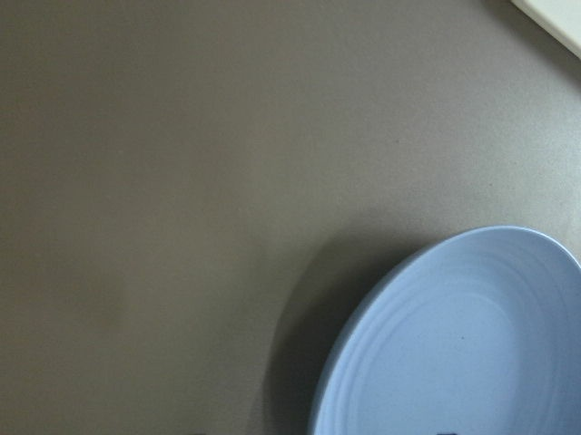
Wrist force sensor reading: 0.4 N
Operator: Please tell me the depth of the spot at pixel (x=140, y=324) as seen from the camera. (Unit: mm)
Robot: 190
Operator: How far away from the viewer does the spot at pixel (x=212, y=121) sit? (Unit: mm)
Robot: 192
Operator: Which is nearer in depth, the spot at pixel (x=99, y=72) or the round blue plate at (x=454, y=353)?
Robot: spot at pixel (x=99, y=72)
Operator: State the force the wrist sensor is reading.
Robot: 0.4 N
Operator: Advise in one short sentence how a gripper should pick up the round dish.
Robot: Pinch it gently by its raised rim and keep it level while lifting.
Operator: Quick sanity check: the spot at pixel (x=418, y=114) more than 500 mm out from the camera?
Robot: no
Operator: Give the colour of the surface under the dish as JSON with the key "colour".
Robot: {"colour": "greyish brown"}
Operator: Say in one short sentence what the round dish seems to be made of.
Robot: It seems to be made of plastic.
